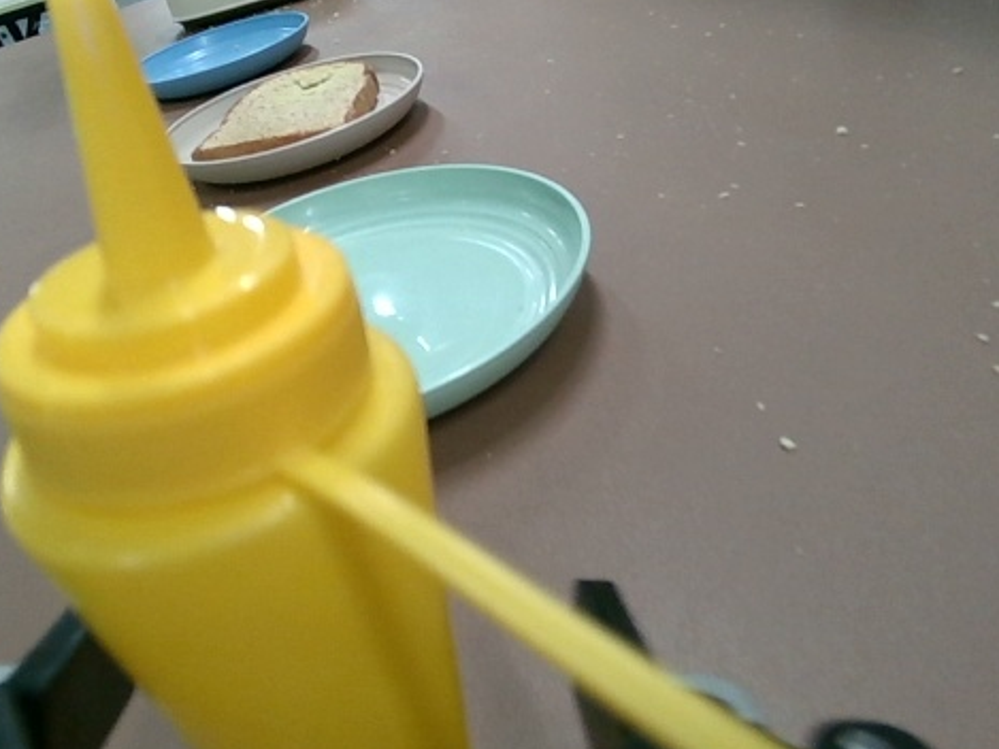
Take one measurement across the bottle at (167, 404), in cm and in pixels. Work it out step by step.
Physical span ≈ 3.9 cm
Edges: (9, 426), (412, 371)
Apparent span = sqrt((412 - 9)^2 + (426 - 371)^2) = 407 px
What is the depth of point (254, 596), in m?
0.08
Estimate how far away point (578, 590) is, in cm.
14.5
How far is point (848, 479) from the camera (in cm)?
22.7
